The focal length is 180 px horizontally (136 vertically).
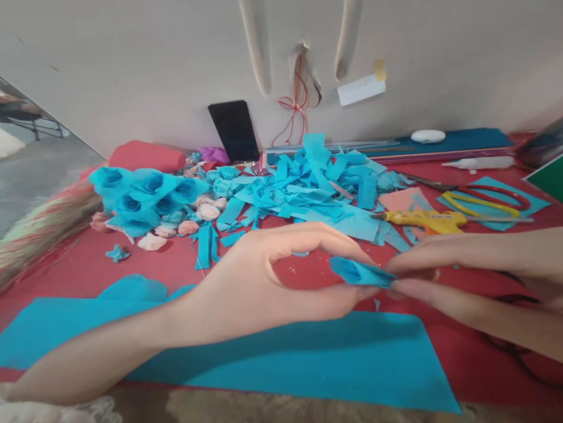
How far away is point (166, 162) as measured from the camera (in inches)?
13.99

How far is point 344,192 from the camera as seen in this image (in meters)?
0.340

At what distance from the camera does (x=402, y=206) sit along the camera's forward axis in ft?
1.067

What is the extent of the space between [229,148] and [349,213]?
1.058 ft

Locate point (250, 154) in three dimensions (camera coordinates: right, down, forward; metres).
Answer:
(-0.075, -0.181, 0.437)

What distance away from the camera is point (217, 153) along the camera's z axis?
1.389 feet

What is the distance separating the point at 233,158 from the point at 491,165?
52.4cm

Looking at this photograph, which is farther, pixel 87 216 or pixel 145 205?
pixel 87 216

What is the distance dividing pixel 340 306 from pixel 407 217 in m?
0.263

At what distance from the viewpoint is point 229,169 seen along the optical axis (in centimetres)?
37.0

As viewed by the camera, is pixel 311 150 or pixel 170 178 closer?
pixel 170 178

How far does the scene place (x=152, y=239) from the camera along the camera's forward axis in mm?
287

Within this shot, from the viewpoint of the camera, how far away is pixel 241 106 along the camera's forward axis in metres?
0.353

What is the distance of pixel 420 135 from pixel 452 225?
295mm

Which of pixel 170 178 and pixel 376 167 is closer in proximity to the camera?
pixel 170 178

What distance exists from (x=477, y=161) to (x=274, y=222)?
0.415 metres

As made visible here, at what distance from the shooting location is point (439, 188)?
0.346 m

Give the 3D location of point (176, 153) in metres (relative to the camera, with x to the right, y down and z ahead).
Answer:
(-0.216, -0.157, 0.369)

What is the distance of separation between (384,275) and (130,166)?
0.444 metres

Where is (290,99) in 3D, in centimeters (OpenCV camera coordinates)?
(1.7, -28.1, 34.8)

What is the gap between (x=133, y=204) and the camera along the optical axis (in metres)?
0.270
